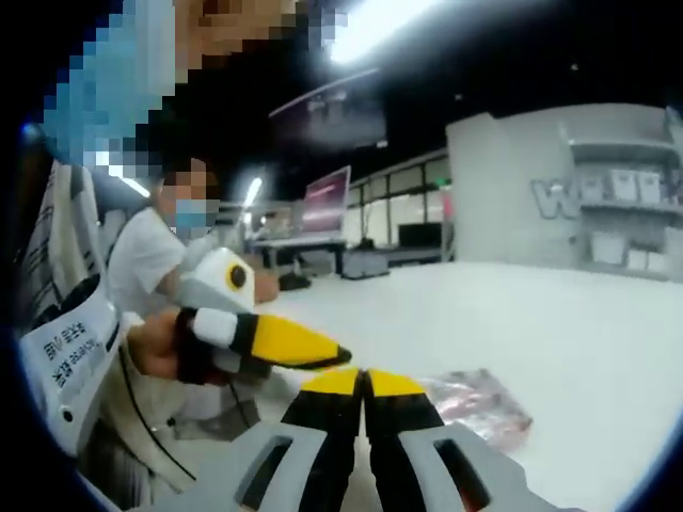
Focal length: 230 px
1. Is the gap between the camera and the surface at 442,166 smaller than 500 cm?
Yes
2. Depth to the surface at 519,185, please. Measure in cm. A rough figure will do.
About 208 cm
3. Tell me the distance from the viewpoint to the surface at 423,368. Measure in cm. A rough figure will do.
About 20 cm
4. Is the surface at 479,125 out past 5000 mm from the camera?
No
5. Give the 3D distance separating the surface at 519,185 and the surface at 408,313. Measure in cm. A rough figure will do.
About 274 cm
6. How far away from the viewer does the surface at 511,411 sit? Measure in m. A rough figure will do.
About 0.11 m
